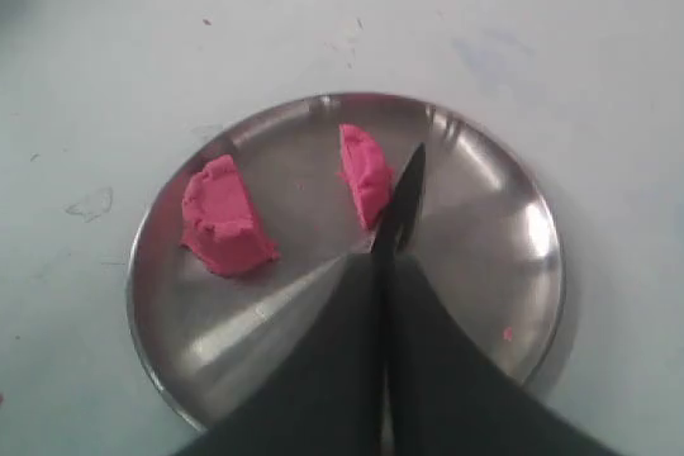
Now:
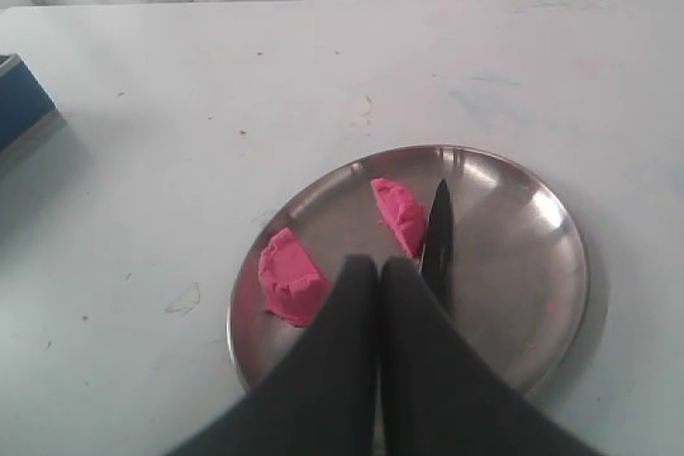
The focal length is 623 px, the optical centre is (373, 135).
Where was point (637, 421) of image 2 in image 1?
out of view
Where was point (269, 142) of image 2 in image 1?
[234, 43]
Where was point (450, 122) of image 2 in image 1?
[446, 77]
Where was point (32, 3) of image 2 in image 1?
out of view
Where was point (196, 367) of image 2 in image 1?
[85, 291]
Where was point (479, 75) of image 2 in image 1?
[492, 30]
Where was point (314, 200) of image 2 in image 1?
[269, 129]
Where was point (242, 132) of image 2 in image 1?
[205, 22]
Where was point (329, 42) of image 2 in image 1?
out of view
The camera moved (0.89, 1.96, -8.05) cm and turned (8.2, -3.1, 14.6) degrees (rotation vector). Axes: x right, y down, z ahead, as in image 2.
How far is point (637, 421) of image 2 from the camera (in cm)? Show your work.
Match in image 1: out of view, so can't triangulate
Depth by eye ~ 33.6 cm
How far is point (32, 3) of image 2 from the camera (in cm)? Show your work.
Match in image 1: out of view, so can't triangulate
Depth by eye ~ 122.8 cm
